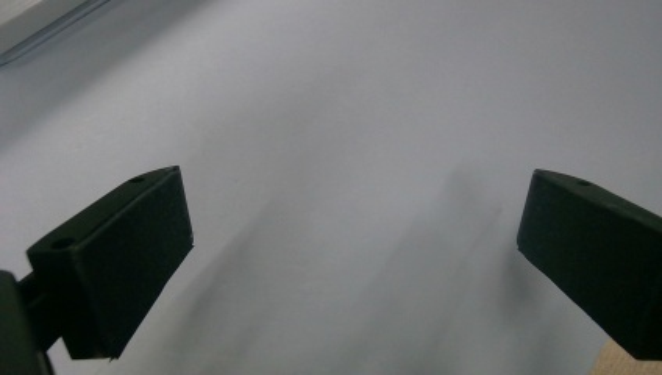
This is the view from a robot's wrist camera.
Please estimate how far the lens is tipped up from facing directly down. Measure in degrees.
24

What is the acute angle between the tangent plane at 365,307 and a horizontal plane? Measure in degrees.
0

